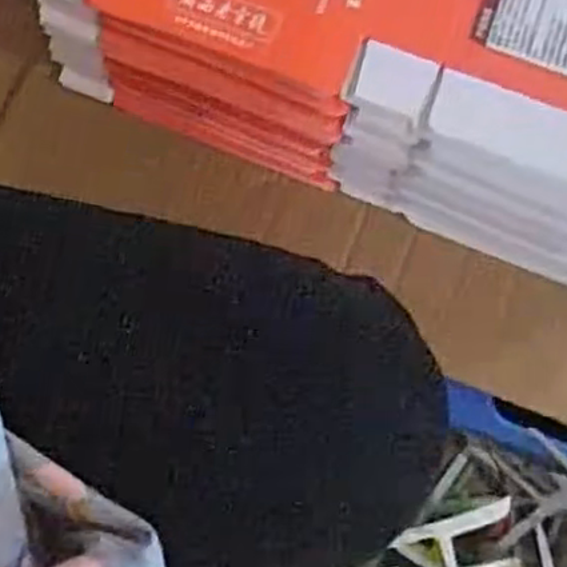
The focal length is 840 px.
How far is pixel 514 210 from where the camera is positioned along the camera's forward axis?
0.524 meters

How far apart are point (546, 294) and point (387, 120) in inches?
6.87

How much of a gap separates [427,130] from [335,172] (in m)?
0.102

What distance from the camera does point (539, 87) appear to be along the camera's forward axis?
0.503 m

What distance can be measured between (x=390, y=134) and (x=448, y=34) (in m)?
0.071

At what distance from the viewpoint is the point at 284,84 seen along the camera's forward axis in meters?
0.510

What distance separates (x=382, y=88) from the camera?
19.68 inches

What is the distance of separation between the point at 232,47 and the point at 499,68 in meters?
0.164

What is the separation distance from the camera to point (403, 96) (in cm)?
49.9

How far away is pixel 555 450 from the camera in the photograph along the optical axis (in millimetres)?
580

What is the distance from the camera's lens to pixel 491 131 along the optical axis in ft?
1.632

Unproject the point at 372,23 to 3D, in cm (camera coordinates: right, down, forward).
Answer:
(5.6, -16.2, 50.6)

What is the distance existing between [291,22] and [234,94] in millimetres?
62

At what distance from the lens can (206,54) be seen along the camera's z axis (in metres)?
0.510

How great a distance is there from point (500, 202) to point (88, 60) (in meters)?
0.297

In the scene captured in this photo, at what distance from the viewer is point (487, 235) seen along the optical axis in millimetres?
568

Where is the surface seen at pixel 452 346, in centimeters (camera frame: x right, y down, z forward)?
(11.4, 4.0, 57.6)

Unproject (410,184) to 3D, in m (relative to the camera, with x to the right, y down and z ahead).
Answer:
(0.085, -0.067, 0.557)

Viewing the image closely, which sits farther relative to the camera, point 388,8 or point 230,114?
point 230,114
